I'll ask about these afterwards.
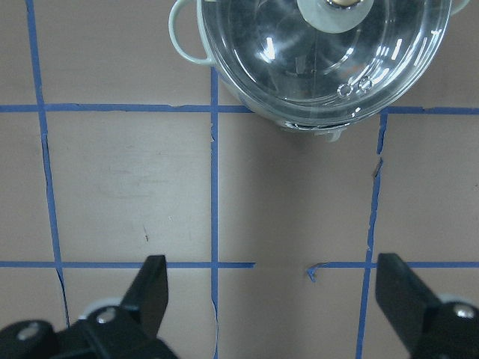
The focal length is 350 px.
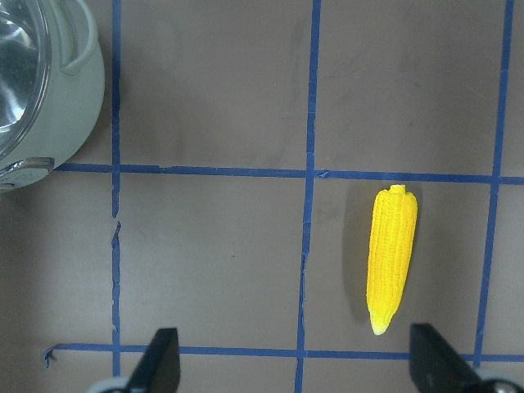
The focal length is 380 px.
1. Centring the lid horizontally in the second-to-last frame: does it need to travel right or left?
left
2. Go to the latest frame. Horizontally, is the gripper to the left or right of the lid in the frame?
right
